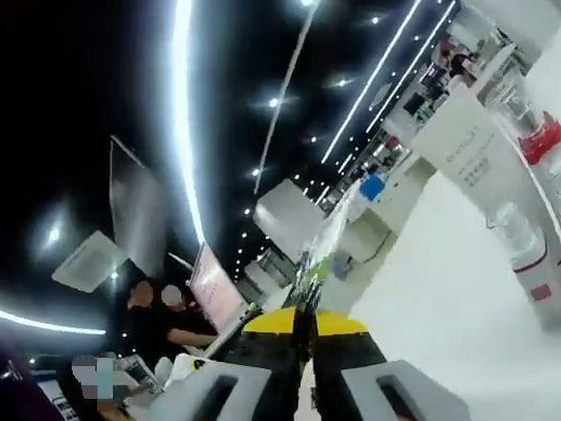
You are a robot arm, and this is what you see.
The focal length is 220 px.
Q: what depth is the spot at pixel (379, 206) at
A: 272.1 cm
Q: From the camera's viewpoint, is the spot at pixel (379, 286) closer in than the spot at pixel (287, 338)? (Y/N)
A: N
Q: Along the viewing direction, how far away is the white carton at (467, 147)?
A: 9.5 cm
